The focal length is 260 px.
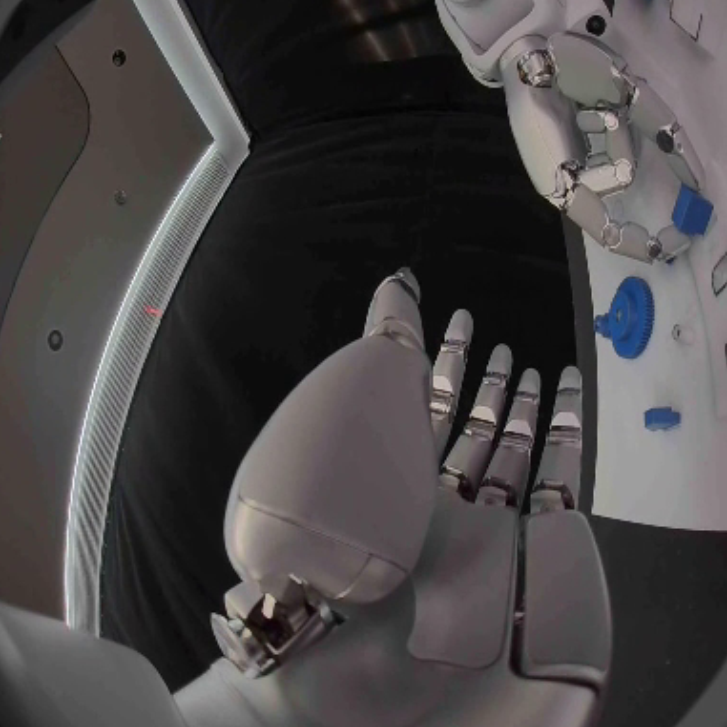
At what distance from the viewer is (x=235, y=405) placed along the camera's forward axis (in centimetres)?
65.5

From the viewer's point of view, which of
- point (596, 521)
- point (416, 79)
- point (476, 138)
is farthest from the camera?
point (416, 79)

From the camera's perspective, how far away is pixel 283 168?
96.3cm

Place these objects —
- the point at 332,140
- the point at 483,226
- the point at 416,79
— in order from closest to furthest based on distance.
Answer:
the point at 483,226 < the point at 416,79 < the point at 332,140

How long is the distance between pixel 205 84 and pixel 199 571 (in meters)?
1.639

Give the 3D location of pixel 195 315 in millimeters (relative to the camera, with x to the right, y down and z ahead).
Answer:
(-633, -129, 869)

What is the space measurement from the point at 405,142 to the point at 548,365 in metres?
0.701

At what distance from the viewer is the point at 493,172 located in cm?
55.3

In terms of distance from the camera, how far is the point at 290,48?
776 mm

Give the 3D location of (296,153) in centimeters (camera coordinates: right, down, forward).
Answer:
(-30.0, -71.5, 96.4)

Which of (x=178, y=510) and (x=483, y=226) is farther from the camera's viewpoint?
(x=178, y=510)

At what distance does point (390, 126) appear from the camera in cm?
78.7

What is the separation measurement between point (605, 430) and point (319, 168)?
997 mm

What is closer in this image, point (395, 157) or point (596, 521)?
point (596, 521)

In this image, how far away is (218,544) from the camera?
0.554 m

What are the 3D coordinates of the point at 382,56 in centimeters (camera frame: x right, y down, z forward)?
(5.7, -93.0, 71.6)

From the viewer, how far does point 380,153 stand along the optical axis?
0.747 metres

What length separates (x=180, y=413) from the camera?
0.743 meters

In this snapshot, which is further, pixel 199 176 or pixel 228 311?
pixel 199 176

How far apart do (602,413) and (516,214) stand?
1.452 ft

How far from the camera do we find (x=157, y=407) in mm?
807

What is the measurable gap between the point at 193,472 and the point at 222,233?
2.555ft

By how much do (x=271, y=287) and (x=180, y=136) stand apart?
3.200ft
